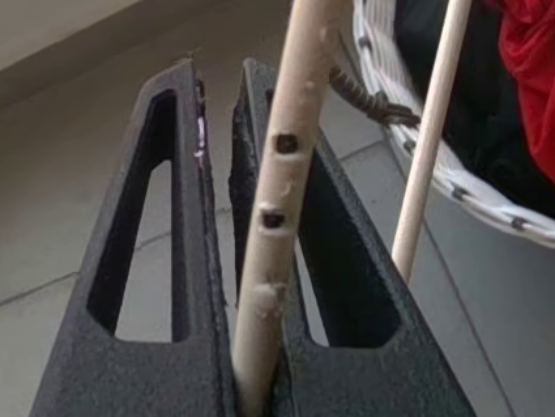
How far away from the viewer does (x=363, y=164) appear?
942 mm

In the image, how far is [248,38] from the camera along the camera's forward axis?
100.2 cm

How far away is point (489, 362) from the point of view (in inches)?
33.26

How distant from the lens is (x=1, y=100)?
1.043 m

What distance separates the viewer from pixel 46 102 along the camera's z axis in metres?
1.047

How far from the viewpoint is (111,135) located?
1.023 meters

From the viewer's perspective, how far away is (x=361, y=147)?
3.098ft
